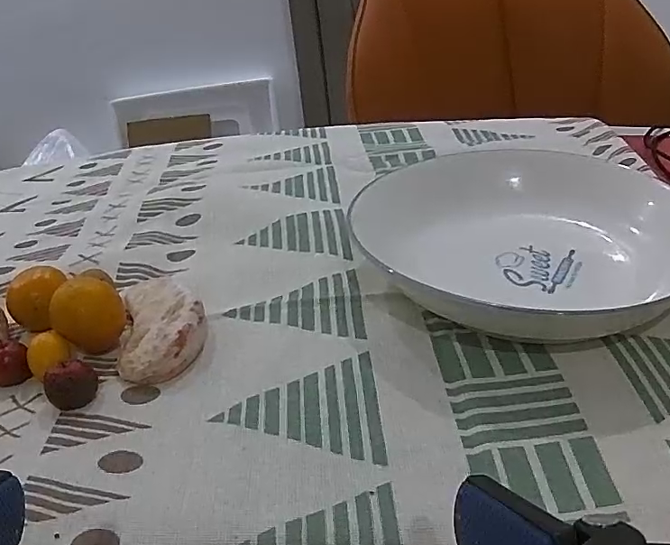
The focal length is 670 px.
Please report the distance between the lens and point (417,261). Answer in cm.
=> Approximately 38.3 centimetres
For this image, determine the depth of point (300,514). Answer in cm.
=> Approximately 23.3 centimetres
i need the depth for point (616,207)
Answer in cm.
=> Approximately 39.8 centimetres
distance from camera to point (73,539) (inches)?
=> Approximately 8.8 inches
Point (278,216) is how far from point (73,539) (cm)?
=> Approximately 27.6 centimetres
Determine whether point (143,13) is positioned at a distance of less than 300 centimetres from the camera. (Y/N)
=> Y
